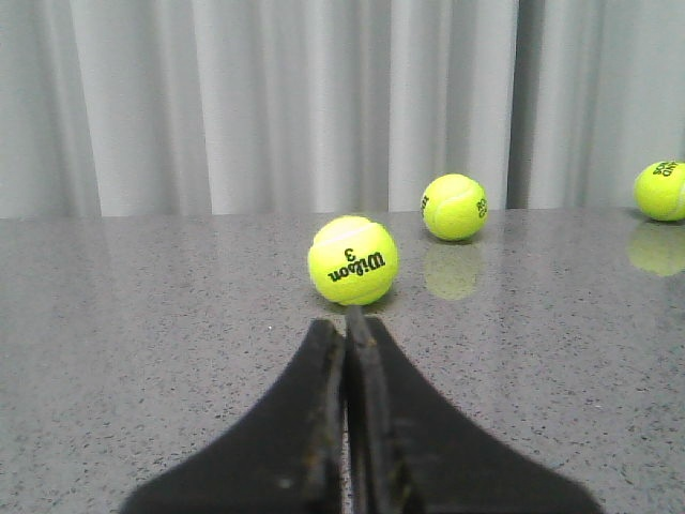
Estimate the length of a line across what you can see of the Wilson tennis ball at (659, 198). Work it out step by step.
Actual size ~ 6.3 cm
Edges: (659, 162), (659, 220)
Size in pixels = 220 - 162 = 58 px
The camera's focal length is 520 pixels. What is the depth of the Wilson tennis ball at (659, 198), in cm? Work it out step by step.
Distance from the camera = focal length * actual size / size in pixels = 520 * 6.3 / 58 = 56.5 cm
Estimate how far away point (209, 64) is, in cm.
63.1
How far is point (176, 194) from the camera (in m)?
0.707
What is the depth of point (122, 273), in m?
0.489
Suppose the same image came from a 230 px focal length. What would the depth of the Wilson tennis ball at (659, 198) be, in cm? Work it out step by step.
Distance from the camera = focal length * actual size / size in pixels = 230 * 6.3 / 58 = 25.0 cm
